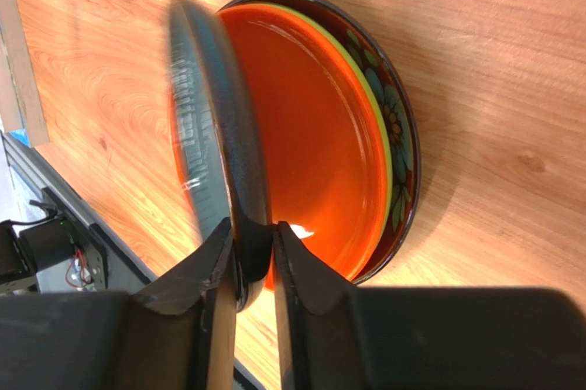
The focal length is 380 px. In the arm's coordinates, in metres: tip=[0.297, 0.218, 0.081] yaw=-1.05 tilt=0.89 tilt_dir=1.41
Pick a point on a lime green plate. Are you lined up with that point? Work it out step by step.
Lime green plate: pixel (387, 155)
Where the gripper would land, going straight down: (312, 197)
Gap right in the picture ≈ 0.033 m
Gap up in the picture ≈ 0.026 m
Picture right, in the arm's axes = (cos(yaw), sin(yaw)) = (cos(-1.05), sin(-1.05)) = (0.498, -0.867)
Picture up, in the arm's axes = (-sin(yaw), cos(yaw)) = (0.867, 0.498)
Move = gap right × picture right + gap up × picture up = 0.033 × (0.498, -0.867) + 0.026 × (0.867, 0.498) = (0.039, -0.016) m
Goal = tip + move = (0.297, 0.218) + (0.039, -0.016) = (0.336, 0.202) m
Distance to move = √(0.039² + (-0.016)²) = 0.042 m
Lined up (within 0.02 m)? 0.042 ≥ 0.02, so no
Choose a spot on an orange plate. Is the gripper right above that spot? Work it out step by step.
Orange plate: pixel (308, 131)
Where the gripper would land, going straight down: (312, 197)
Gap right in the picture ≈ -0.004 m
Gap up in the picture ≈ 0.030 m
Picture right, in the arm's axes = (cos(yaw), sin(yaw)) = (cos(-1.05), sin(-1.05)) = (0.498, -0.867)
Picture up, in the arm's axes = (-sin(yaw), cos(yaw)) = (0.867, 0.498)
Move = gap right × picture right + gap up × picture up = -0.004 × (0.498, -0.867) + 0.030 × (0.867, 0.498) = (0.024, 0.018) m
Goal = tip + move = (0.297, 0.218) + (0.024, 0.018) = (0.321, 0.236) m
Distance to move = √(0.024² + 0.018²) = 0.030 m
Lined up (within 0.02 m)? 0.030 ≥ 0.02, so no
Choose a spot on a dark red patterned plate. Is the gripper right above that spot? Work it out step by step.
Dark red patterned plate: pixel (404, 131)
Where the gripper would land, going straight down: (312, 197)
Gap right in the picture ≈ 0.037 m
Gap up in the picture ≈ 0.036 m
Picture right, in the arm's axes = (cos(yaw), sin(yaw)) = (cos(-1.05), sin(-1.05)) = (0.498, -0.867)
Picture up, in the arm's axes = (-sin(yaw), cos(yaw)) = (0.867, 0.498)
Move = gap right × picture right + gap up × picture up = 0.037 × (0.498, -0.867) + 0.036 × (0.867, 0.498) = (0.050, -0.014) m
Goal = tip + move = (0.297, 0.218) + (0.050, -0.014) = (0.347, 0.204) m
Distance to move = √(0.050² + (-0.014)²) = 0.052 m
Lined up (within 0.02 m)? 0.052 ≥ 0.02, so no
